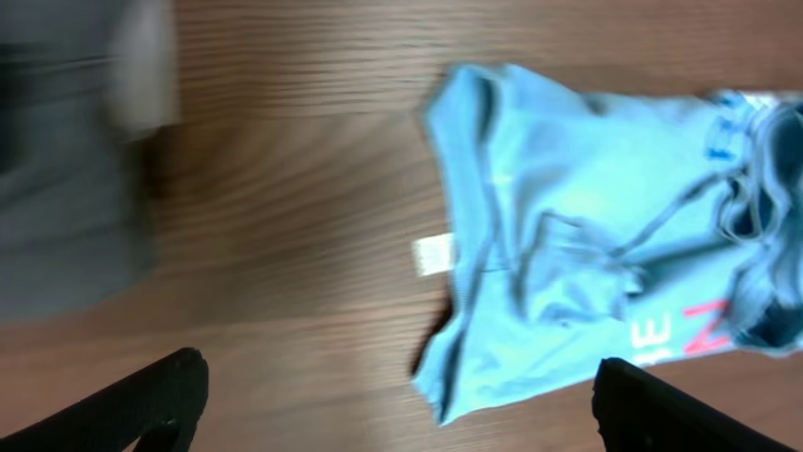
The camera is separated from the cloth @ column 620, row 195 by 26.3 cm.
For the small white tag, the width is 2.6 cm.
